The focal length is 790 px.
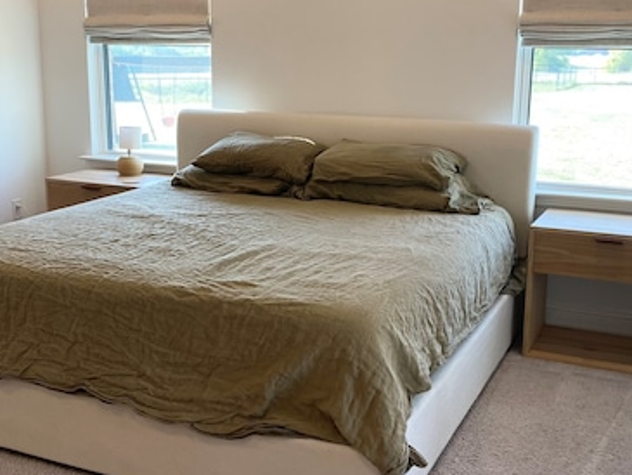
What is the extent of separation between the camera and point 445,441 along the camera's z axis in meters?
2.64

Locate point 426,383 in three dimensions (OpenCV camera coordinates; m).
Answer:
(0.32, 0.42, 2.29)

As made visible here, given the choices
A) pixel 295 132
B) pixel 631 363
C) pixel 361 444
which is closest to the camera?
pixel 361 444

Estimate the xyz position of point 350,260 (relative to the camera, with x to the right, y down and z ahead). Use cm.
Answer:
(12, 8, 268)

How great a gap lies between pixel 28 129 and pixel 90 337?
9.66 feet

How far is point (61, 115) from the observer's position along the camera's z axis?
502 cm

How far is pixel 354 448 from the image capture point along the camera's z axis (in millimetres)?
2079

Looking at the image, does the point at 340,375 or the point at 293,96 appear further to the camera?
the point at 293,96

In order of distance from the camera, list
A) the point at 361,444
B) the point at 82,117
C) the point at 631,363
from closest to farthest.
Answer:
the point at 361,444 → the point at 631,363 → the point at 82,117

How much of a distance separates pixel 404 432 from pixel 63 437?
3.67 ft

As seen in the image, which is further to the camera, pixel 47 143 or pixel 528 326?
pixel 47 143

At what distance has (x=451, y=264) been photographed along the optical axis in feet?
9.14

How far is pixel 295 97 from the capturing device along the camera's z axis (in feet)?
14.3

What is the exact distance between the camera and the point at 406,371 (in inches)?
87.6

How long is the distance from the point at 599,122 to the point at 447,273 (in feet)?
5.22

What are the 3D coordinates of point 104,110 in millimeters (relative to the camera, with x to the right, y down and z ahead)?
(-1333, -803, 4967)

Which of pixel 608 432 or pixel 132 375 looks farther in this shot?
pixel 608 432

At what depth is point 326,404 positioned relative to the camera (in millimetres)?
2105

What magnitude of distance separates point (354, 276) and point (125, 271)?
0.72 meters

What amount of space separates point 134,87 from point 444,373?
311cm

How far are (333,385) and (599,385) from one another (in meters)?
1.64

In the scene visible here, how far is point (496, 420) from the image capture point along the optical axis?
115 inches

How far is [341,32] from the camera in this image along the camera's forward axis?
4.17m
